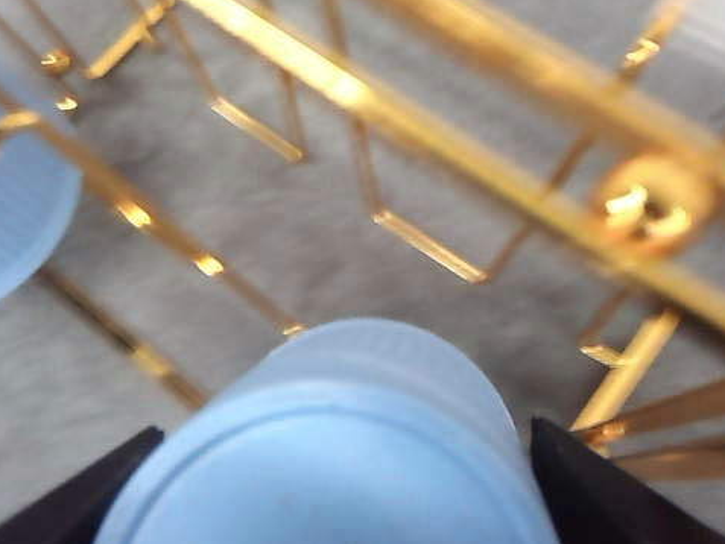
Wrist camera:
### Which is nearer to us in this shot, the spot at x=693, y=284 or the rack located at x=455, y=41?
The spot at x=693, y=284

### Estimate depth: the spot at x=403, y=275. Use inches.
9.3 inches

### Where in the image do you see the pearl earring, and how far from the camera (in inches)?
Can't see any pearl earring

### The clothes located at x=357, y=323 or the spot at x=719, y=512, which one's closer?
Not in view

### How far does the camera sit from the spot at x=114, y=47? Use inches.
10.8 inches

